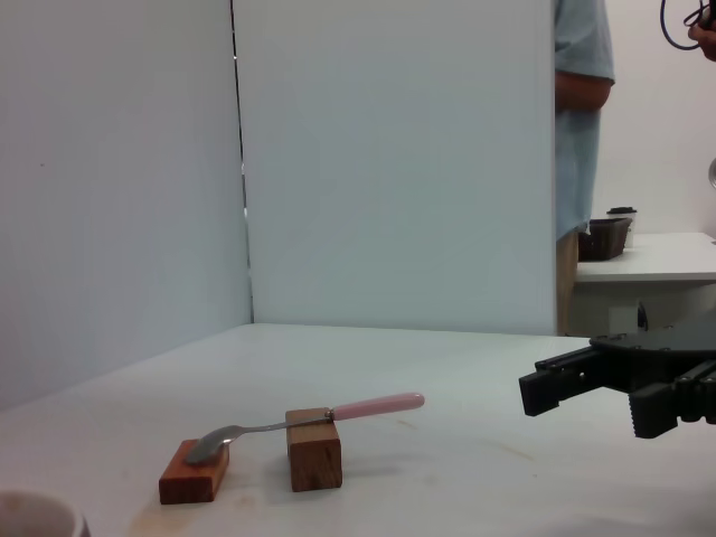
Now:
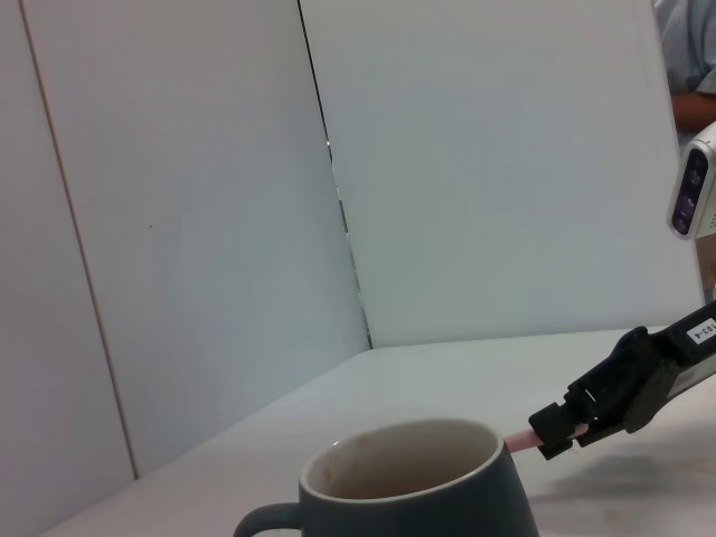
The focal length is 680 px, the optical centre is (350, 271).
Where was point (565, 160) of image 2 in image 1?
[456, 171]
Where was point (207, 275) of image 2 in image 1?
[93, 224]
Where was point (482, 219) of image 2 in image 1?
[375, 214]
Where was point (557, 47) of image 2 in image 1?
[465, 65]
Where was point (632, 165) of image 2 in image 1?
[513, 186]
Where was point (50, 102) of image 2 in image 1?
out of view
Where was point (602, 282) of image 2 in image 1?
[472, 289]
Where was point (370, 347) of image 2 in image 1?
[252, 321]
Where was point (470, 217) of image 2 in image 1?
[364, 210]
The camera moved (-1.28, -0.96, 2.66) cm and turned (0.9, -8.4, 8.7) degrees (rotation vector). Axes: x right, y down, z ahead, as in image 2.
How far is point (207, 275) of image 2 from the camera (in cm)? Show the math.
Match in image 1: (93, 224)
Lens distortion: small
Without the rotation = (93, 224) rotated by (-0.9, 8.4, -8.7) degrees = (198, 267)
Parallax in x = 198 - 207 = -9 px, too small to triangulate
Depth by eye ≈ 68.5 cm
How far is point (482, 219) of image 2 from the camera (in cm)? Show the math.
Match in image 1: (375, 214)
Lens distortion: small
Without the rotation = (375, 214) rotated by (-0.9, 8.4, -8.7) degrees = (467, 213)
Parallax in x = 467 - 482 = -15 px
Pixels from centre = 467 - 350 = 117 px
Depth = (focal length * move right - pixels from centre * move ahead) / parallax = (680 * (-1.28) - 117 * 2.66) / (-15) = (-870.4 - 311.22) / (-15) = -1181.62 / (-15) = 78.8 cm
